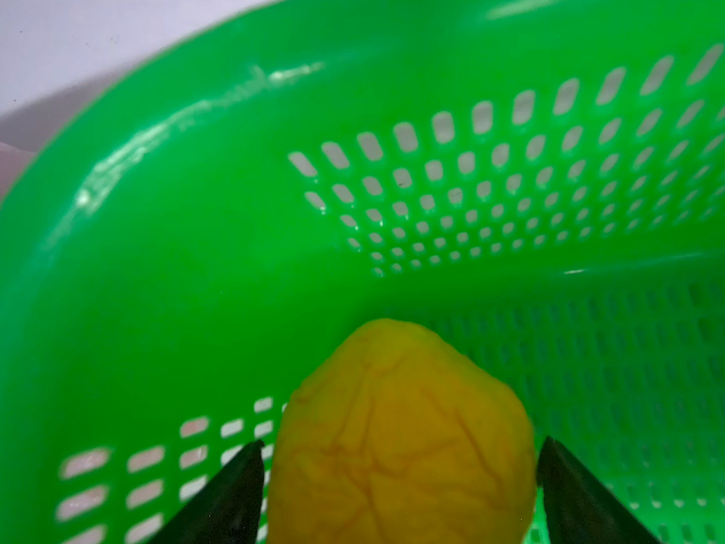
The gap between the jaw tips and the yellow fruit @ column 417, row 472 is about 16 millimetres.
